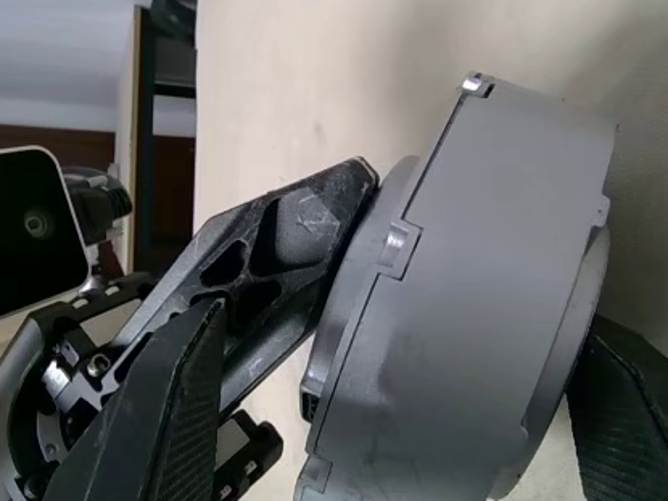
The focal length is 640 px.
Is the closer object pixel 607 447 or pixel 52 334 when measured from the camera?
pixel 607 447

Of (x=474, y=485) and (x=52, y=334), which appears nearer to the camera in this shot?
(x=474, y=485)

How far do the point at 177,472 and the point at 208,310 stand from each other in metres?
0.03

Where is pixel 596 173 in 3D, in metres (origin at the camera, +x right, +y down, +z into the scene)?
(0.036, -0.011, 0.087)

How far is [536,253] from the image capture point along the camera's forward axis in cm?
8.3

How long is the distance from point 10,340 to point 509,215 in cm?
11.7

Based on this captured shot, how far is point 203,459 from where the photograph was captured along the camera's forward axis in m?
0.08

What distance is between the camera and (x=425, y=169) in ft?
0.29

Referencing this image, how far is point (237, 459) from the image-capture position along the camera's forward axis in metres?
0.15

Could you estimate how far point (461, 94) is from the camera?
0.317ft

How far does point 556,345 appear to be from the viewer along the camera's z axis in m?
0.08

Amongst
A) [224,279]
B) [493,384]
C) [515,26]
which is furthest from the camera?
[515,26]

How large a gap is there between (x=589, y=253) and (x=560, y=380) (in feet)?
0.06

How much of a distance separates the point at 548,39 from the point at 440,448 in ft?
0.36

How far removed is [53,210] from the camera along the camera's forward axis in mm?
153

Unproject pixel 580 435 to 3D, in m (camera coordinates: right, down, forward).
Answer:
(0.035, 0.026, 0.092)

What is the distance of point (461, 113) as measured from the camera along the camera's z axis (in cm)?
9.4

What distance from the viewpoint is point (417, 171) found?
8.8cm

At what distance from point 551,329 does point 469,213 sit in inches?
0.71

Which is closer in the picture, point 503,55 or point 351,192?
point 351,192

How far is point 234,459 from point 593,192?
0.10 m

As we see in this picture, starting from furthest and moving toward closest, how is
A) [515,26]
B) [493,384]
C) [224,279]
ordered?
1. [515,26]
2. [224,279]
3. [493,384]

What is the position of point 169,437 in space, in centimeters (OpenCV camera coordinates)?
(-1.8, 2.1, 7.0)
